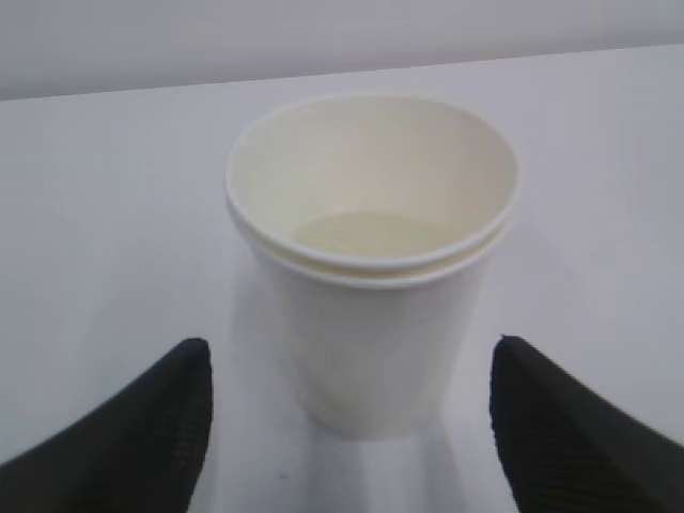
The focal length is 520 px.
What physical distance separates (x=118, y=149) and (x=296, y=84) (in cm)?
12.7

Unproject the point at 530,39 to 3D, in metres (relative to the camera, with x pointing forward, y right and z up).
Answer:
(0.409, 0.146, 0.155)

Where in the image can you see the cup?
(374, 290)

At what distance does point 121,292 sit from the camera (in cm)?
21.3

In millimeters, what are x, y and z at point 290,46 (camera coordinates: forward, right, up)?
(391, -38, 142)

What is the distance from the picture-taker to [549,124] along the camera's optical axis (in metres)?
0.303

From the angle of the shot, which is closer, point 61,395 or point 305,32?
point 61,395

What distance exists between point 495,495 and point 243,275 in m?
0.124

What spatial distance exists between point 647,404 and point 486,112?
0.202 m

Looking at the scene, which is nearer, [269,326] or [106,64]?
[269,326]

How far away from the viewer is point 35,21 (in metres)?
0.357

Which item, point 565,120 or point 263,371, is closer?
point 263,371

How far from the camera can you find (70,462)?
6.9 centimetres

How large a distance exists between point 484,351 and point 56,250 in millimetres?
188

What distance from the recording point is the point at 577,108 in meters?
0.317

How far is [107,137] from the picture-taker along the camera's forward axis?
0.319 m

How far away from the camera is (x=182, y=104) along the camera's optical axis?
0.352 meters

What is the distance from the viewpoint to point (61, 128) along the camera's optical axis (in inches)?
13.03
